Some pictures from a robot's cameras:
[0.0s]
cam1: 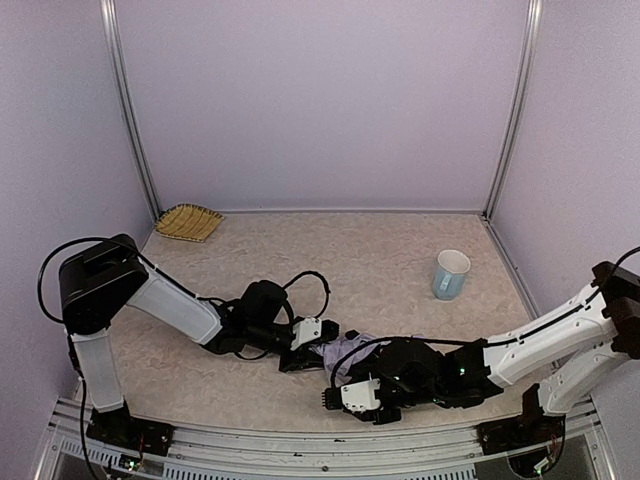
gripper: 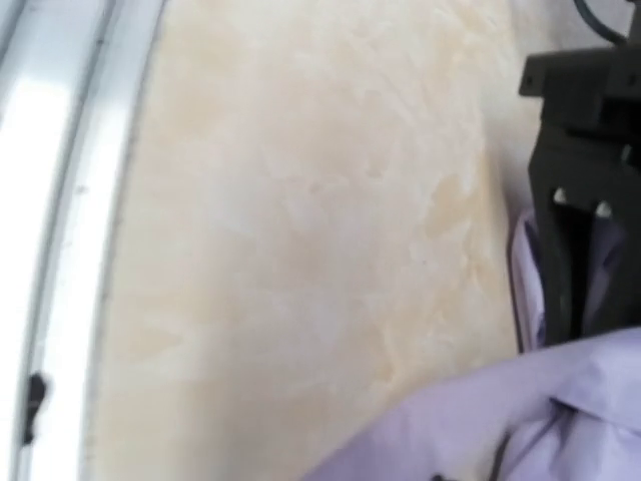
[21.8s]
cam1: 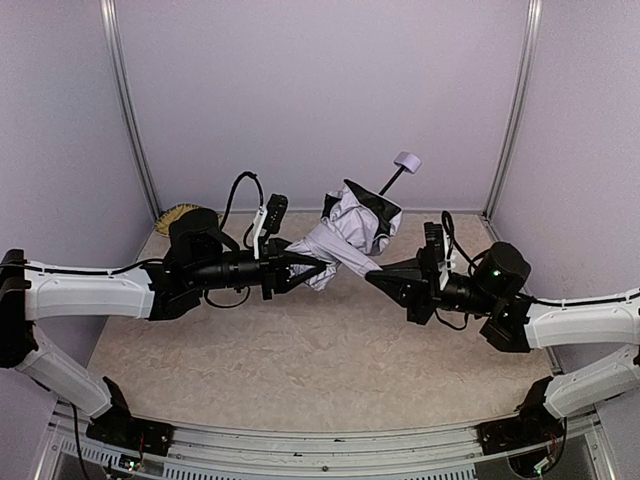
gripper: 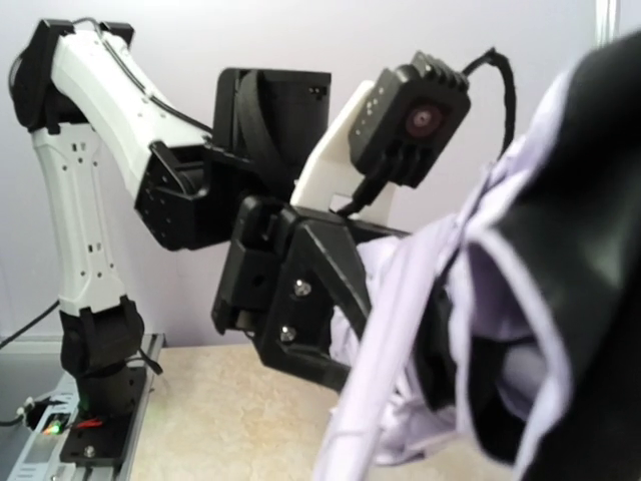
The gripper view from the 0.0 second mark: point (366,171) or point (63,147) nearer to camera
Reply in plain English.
Point (63,147) sits closer.
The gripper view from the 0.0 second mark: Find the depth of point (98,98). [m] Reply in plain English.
0.146 metres.
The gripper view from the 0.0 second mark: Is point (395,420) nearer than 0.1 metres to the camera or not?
No
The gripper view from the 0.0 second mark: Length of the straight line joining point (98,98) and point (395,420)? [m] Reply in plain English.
roughly 0.132 metres
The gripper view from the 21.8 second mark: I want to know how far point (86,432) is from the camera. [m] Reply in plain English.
It's roughly 0.520 metres from the lens.
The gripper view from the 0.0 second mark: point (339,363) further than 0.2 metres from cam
No
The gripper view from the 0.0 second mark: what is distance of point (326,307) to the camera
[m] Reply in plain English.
Close to 0.155 metres.
